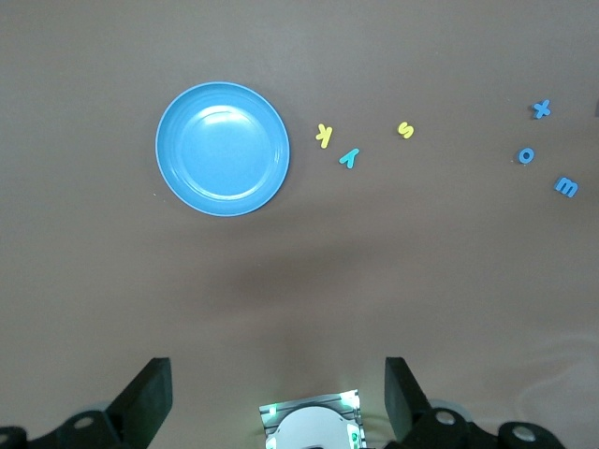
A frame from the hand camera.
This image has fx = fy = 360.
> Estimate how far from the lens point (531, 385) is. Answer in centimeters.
72.9 centimeters
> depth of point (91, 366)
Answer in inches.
25.6 inches
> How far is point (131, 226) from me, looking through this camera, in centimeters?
58.7 centimeters
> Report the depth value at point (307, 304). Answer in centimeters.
64.6 centimeters
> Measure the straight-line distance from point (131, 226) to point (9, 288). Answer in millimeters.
236 millimeters
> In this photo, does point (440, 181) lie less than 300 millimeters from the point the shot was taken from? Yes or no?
no
